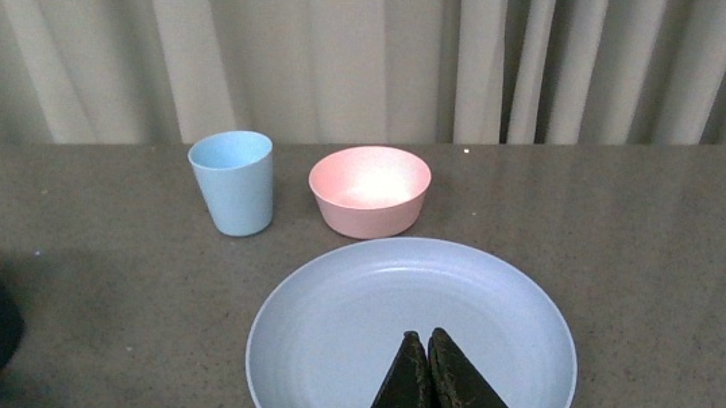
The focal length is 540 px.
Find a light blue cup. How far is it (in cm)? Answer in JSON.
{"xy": [234, 181], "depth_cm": 48.4}
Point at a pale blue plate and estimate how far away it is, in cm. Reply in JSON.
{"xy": [354, 339], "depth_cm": 40.7}
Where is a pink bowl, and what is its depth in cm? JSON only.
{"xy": [370, 189], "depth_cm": 58.7}
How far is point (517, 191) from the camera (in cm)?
60.0
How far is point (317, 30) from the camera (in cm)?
61.2
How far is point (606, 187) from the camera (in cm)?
60.8
